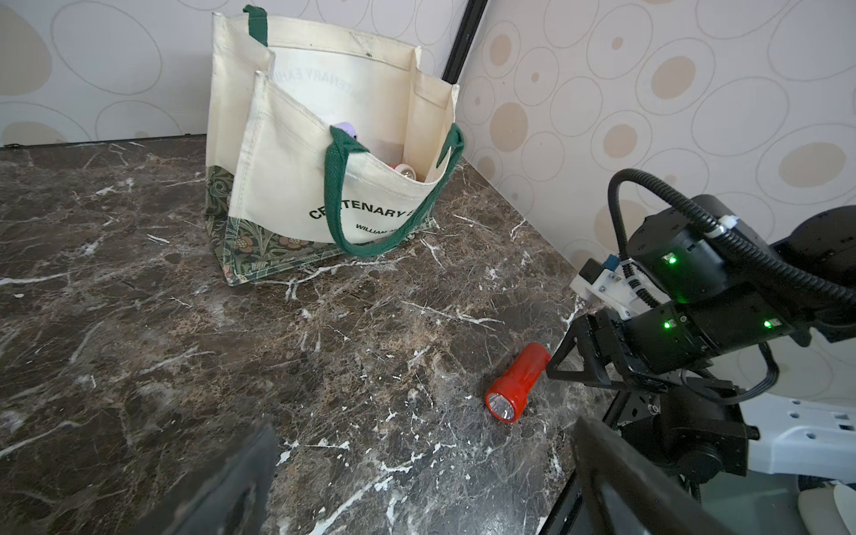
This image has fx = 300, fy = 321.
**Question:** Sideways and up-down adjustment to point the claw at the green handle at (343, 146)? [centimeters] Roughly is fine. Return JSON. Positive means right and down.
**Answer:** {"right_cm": -7, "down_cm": -6}

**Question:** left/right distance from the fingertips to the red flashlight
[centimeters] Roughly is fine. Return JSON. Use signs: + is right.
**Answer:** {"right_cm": 10}

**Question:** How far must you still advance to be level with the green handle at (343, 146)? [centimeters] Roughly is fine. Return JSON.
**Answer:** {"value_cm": 20}

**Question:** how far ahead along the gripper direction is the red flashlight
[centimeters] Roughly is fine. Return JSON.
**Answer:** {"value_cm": 19}

